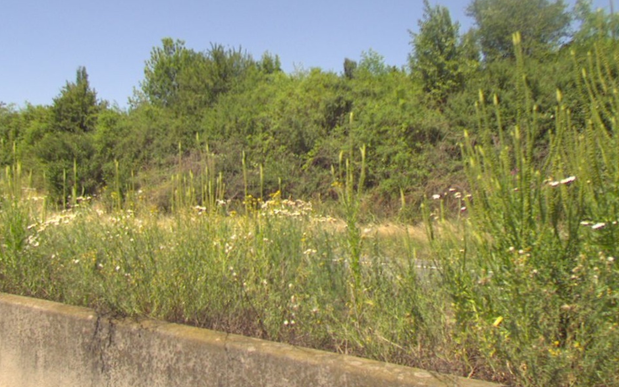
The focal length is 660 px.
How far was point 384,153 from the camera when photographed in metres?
27.8

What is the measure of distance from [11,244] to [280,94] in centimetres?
2936

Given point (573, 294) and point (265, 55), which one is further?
point (265, 55)

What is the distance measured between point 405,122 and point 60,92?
90.3 feet

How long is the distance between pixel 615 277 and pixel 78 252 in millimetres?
14672

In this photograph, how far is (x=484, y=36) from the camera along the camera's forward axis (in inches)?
1235

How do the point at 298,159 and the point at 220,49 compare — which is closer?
the point at 298,159

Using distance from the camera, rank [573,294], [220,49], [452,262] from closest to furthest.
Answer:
[452,262] < [573,294] < [220,49]

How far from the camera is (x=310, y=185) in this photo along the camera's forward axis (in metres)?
29.0

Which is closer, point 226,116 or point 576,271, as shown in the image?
point 576,271

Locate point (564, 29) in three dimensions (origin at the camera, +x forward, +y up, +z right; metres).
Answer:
(31.19, 7.19, 11.30)

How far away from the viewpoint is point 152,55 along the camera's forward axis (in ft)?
183

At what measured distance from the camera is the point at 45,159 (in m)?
38.2

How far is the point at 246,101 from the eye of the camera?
37.1 meters

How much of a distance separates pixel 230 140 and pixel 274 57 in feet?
39.2

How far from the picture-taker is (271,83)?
38407 mm

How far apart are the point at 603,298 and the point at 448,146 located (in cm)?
1622

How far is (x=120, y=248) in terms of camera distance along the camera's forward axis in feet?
15.6

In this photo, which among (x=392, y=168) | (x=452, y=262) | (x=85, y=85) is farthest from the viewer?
(x=85, y=85)

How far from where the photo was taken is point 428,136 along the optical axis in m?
28.3

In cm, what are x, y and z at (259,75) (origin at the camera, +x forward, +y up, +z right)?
(3808, 670, -293)

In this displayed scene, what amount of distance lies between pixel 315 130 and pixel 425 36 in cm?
673

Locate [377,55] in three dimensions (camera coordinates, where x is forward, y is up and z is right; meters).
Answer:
(36.96, 7.44, 3.69)
